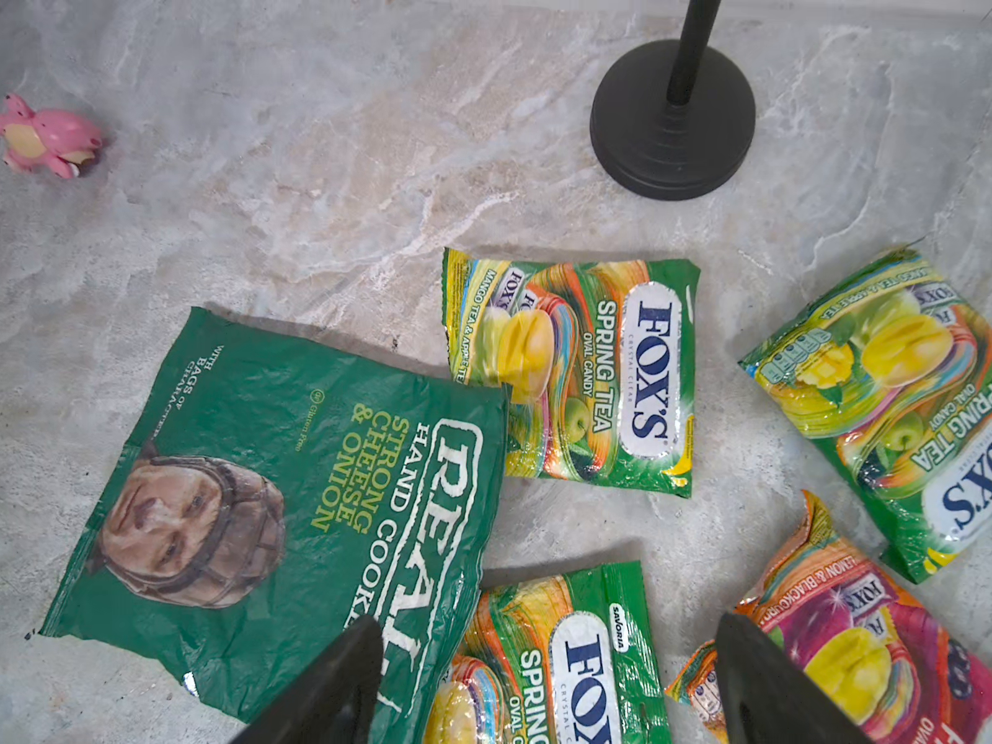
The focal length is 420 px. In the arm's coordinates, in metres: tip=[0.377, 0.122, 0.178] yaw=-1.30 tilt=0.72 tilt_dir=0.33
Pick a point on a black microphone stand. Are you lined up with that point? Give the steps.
Black microphone stand: at (673, 123)
Spot straight below the gripper: (565, 557)
Gap right in the picture ≈ 0.074 m
Gap up in the picture ≈ 0.267 m
Picture right, in the arm's axes = (cos(yaw), sin(yaw)) = (cos(-1.30), sin(-1.30)) = (0.267, -0.964)
Picture up, in the arm's axes = (-sin(yaw), cos(yaw)) = (0.964, 0.267)
Move = gap right * picture right + gap up * picture up = 0.074 * (0.267, -0.964) + 0.267 * (0.964, 0.267) = (0.277, 0.000) m
Goal = tip + move = (0.377, 0.122) + (0.277, 0.000) = (0.654, 0.122) m
Length of the move = sqrt(0.277^2 + 0.000^2) = 0.277 m
Lined up (within 0.02 m)? 0.277 >= 0.02, so no
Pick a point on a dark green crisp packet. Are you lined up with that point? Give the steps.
Dark green crisp packet: at (282, 490)
Spot straight below the gripper: (565, 557)
Gap right in the picture ≈ -0.168 m
Gap up in the picture ≈ 0.034 m
Picture right, in the arm's axes = (cos(yaw), sin(yaw)) = (cos(-1.30), sin(-1.30)) = (0.267, -0.964)
Picture up, in the arm's axes = (-sin(yaw), cos(yaw)) = (0.964, 0.267)
Move = gap right * picture right + gap up * picture up = -0.168 * (0.267, -0.964) + 0.034 * (0.964, 0.267) = (-0.012, 0.171) m
Goal = tip + move = (0.377, 0.122) + (-0.012, 0.171) = (0.365, 0.293) m
Length of the move = sqrt((-0.012)^2 + 0.171^2) = 0.171 m
Lined up (within 0.02 m)? 0.171 >= 0.02, so no
